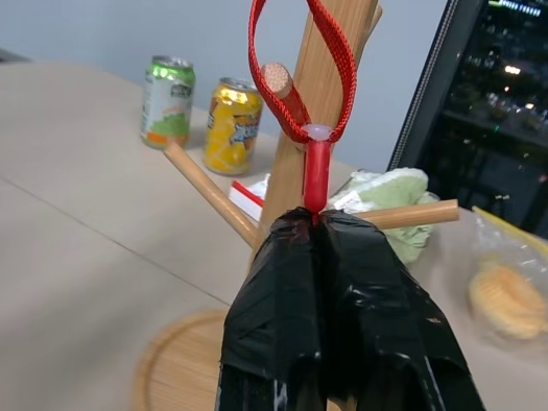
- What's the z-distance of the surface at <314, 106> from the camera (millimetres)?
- 141 millimetres
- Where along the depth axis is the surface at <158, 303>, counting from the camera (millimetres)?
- 304 millimetres
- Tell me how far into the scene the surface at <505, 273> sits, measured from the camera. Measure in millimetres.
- 378 millimetres
